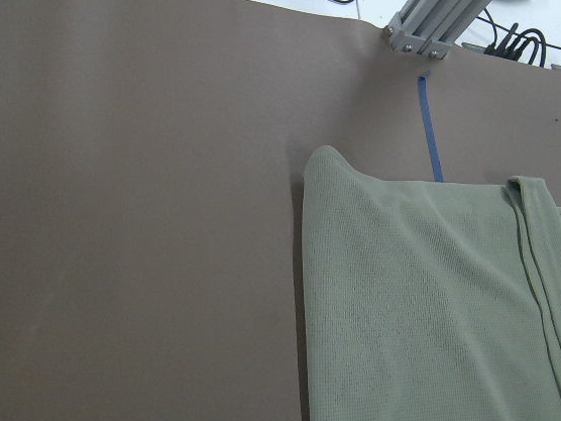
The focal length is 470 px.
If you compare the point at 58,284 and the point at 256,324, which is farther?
the point at 256,324

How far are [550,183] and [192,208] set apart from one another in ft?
1.272

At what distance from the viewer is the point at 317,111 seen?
44.0cm

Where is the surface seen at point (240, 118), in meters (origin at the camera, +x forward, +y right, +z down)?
(0.408, -0.035, -0.080)

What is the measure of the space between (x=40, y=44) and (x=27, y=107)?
0.060 meters

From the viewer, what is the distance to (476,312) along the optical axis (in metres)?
0.405

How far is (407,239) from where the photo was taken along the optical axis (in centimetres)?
41.1

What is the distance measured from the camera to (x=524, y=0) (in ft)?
2.663

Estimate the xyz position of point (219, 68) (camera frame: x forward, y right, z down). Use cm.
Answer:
(42.3, -5.5, -12.7)

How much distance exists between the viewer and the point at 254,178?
390mm

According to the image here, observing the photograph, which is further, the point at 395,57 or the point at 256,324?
the point at 395,57

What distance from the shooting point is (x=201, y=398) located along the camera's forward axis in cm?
30.8

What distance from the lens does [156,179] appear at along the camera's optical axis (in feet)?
1.184

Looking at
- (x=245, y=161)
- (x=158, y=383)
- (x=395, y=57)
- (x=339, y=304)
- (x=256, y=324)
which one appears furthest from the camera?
(x=395, y=57)

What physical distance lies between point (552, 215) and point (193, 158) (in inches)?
14.22

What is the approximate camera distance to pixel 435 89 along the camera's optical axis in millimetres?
503

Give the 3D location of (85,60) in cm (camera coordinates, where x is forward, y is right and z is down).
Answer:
(38.2, -15.8, -12.2)

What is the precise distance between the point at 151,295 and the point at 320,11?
490 mm

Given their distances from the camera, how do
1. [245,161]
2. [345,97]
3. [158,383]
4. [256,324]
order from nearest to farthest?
[158,383], [256,324], [245,161], [345,97]

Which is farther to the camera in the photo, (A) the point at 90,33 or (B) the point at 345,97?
(B) the point at 345,97

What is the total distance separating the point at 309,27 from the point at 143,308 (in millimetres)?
322

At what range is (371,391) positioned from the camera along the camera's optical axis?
344mm

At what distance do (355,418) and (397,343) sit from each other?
68 mm
